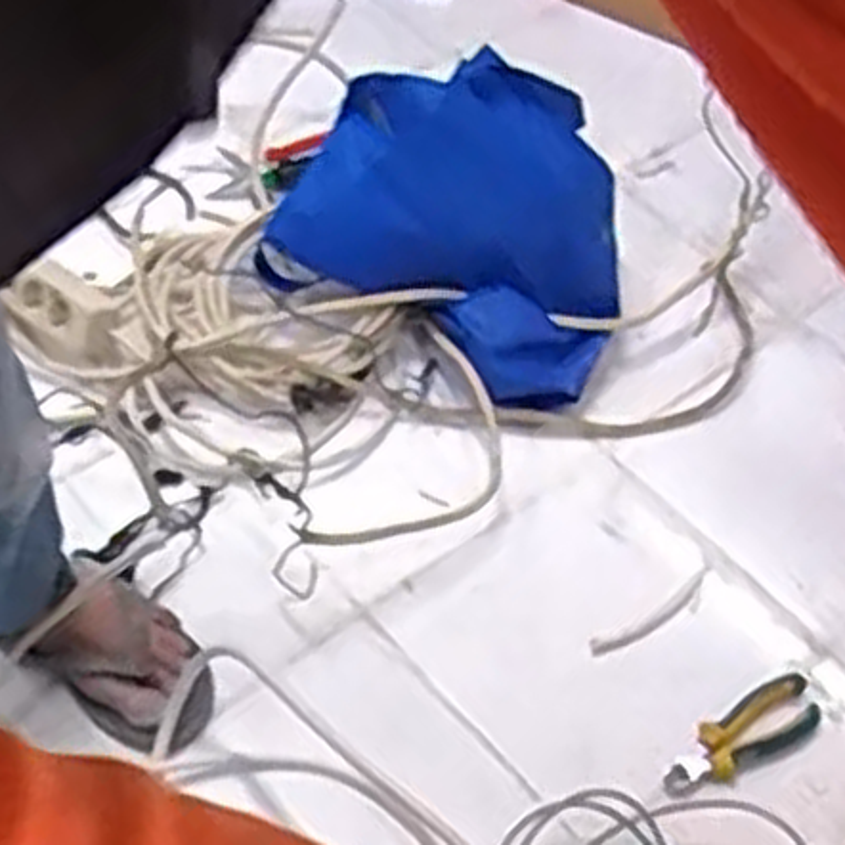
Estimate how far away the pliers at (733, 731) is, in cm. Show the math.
Edges: (664, 788), (816, 702)
Actual size across the line of sight ≈ 15.4 cm
Size in the image = √((816 - 664)² + (788 - 702)²) = 175 px
Focal length ≈ 1390 px
Distance from the camera = focal length · actual size / size in the image = 1390 · 15.4 / 175 = 122.3 cm
